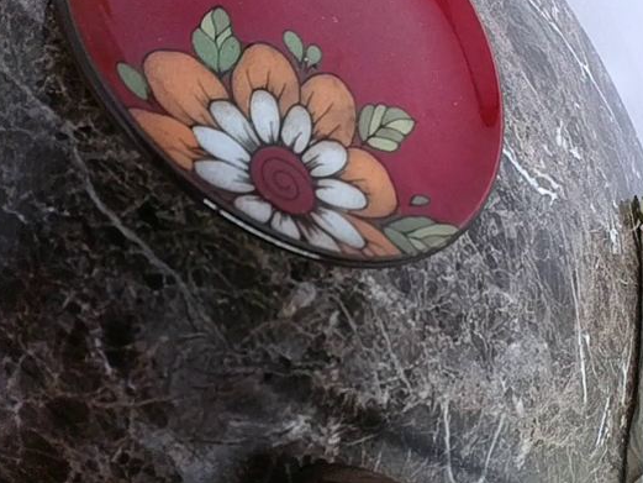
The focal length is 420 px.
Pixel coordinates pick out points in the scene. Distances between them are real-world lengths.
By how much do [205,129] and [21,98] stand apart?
43 millimetres

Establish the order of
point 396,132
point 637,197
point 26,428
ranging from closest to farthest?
point 26,428, point 396,132, point 637,197

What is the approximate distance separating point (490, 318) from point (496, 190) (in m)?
0.06

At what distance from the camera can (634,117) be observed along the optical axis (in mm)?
459

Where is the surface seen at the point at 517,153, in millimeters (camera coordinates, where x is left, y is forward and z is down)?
(-98, 194, -44)

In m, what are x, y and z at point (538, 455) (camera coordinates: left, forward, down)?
(-0.113, 0.178, 0.107)

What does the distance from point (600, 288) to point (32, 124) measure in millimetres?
318

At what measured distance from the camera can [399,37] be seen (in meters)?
0.14

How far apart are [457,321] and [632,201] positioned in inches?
13.84

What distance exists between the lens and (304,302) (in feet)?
0.36

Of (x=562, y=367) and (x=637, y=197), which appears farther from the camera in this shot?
(x=637, y=197)

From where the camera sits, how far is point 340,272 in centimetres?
11.7

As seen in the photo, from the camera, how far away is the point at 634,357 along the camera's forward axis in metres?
0.31

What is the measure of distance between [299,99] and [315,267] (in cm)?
4.5

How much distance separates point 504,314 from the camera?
0.17 m

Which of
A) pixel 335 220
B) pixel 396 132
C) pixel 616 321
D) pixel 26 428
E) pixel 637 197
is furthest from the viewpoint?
pixel 637 197

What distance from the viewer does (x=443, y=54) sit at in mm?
146

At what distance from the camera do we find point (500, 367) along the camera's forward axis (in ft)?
0.53

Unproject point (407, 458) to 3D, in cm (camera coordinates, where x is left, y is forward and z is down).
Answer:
(-2.9, 12.4, 7.0)

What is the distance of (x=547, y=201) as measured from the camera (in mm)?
208

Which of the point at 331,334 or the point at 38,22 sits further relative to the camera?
the point at 331,334

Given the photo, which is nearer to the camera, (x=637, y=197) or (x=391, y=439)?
(x=391, y=439)

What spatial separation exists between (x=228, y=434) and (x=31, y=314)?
0.172 feet
